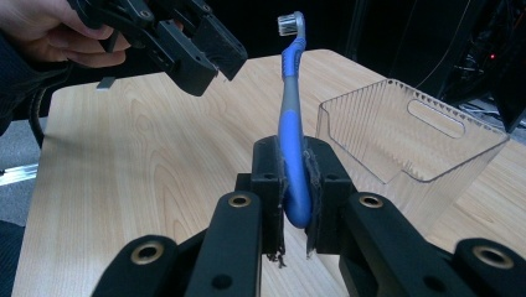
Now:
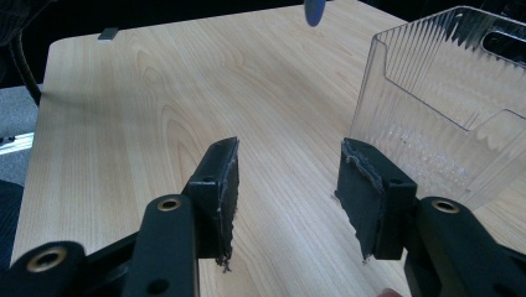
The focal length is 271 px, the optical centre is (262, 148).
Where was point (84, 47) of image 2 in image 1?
[84, 95]
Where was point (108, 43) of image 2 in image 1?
[105, 92]
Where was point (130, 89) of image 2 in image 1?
[124, 136]
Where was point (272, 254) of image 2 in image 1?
hidden
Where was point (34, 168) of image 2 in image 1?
[34, 210]
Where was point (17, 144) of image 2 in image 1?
[7, 177]
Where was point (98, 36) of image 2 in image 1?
[97, 84]
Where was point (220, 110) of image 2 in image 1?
[202, 156]
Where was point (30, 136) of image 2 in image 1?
[20, 170]
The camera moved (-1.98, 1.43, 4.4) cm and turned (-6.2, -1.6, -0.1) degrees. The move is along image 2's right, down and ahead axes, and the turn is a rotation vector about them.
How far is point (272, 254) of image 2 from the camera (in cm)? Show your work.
Same point in image 1: hidden, so can't triangulate
Depth ≈ 18.1 cm
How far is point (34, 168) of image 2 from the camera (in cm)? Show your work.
Same point in image 1: (34, 210)
Lens distortion: small
With the camera's turn undone = (34, 210) rotated by (6.2, 1.6, 0.1) degrees = (51, 178)
Parallax in x = 51 - 34 = 17 px
Pixels from centre = 51 - 262 = -211 px
Depth = (focal length * move right - pixels from centre * move ahead) / parallax = (271 * (-1.98) - (-211) * 4.4) / 17 = (-536.58 - (-928.4)) / 17 = 391.82 / 17 = 23.0 cm
